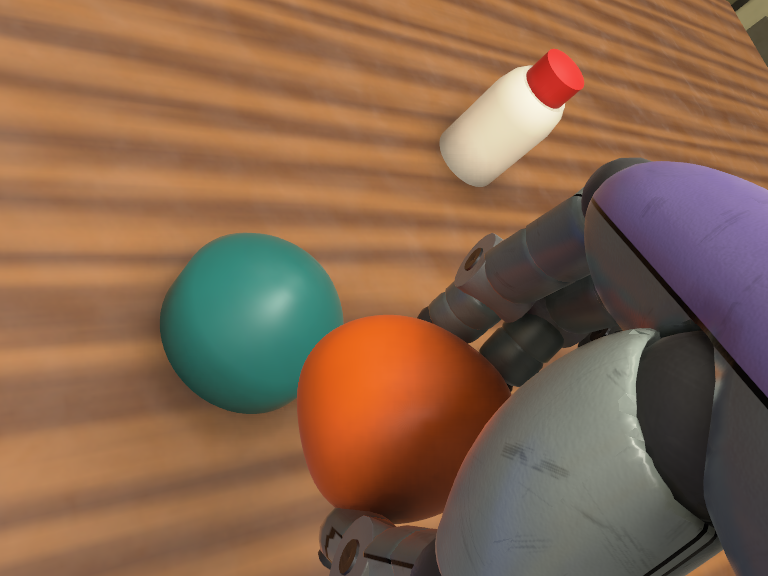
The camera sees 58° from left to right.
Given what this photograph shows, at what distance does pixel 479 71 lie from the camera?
86.6 centimetres

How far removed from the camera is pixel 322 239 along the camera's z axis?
59.8 cm

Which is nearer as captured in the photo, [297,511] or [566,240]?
[566,240]

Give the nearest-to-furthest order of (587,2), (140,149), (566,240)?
1. (566,240)
2. (140,149)
3. (587,2)

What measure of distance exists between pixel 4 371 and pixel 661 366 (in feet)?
1.38

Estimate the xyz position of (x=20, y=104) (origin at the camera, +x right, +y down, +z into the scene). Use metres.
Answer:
(-0.258, -0.130, 0.495)

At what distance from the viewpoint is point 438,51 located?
0.83m

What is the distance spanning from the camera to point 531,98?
0.67 metres

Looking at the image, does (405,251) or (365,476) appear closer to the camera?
(365,476)

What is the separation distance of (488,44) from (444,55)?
4.06 inches

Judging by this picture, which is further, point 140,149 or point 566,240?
point 140,149

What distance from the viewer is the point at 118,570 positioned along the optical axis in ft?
1.31

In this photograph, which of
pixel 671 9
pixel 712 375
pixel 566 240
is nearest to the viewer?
pixel 712 375

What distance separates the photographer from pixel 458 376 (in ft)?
0.48

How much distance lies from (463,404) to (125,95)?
0.49m

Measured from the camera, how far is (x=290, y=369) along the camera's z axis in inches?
17.91

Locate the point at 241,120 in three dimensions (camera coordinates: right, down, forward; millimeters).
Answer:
(-124, -146, 606)

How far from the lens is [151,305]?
483 millimetres

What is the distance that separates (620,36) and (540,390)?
4.026ft

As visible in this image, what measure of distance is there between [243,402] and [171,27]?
347 millimetres

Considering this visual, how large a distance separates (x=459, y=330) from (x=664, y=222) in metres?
0.08

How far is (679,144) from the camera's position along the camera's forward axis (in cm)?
111.2

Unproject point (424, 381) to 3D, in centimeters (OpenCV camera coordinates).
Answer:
(0.8, 1.9, 14.4)
